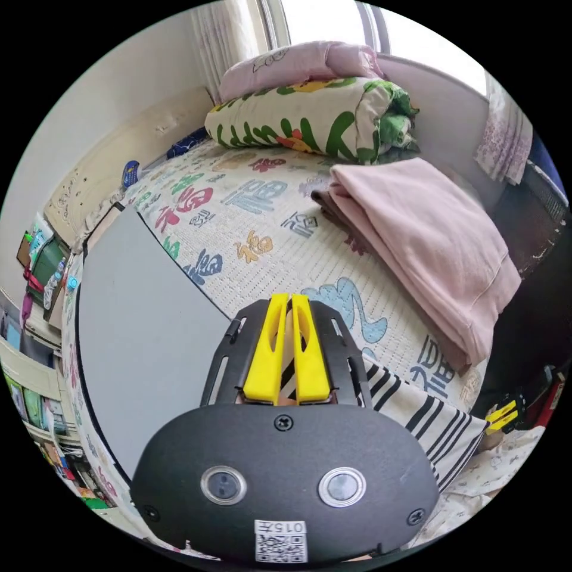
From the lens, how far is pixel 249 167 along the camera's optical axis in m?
0.688

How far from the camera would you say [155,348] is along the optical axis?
0.310 metres

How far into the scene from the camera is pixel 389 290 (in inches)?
12.93

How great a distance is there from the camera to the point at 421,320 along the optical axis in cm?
28.9

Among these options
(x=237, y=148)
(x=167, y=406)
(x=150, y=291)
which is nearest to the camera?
(x=167, y=406)

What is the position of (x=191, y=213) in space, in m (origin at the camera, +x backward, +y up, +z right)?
(-0.546, 0.304, -0.380)

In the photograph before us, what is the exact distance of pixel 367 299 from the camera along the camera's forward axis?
0.326 meters

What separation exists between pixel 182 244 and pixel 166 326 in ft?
0.919

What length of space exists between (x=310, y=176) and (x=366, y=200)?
38.2 cm

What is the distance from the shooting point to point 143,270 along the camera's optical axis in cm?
43.9

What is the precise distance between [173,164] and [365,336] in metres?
1.995

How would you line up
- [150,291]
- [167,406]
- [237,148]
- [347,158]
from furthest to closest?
[237,148] > [347,158] > [150,291] > [167,406]

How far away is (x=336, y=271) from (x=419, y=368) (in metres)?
0.272

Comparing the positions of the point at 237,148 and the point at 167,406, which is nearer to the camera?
the point at 167,406

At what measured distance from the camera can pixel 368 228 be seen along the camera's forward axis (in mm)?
337

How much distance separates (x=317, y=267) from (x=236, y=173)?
686mm

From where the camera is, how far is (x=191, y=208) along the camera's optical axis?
0.565 m

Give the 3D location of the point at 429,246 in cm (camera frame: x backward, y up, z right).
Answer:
(-25.2, 8.7, 27.4)

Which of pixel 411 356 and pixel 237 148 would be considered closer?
pixel 411 356

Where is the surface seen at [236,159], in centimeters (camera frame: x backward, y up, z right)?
(-78.9, 78.8, -31.7)

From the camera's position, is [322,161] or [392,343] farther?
[322,161]

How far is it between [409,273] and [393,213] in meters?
0.128

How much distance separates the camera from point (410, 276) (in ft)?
0.912
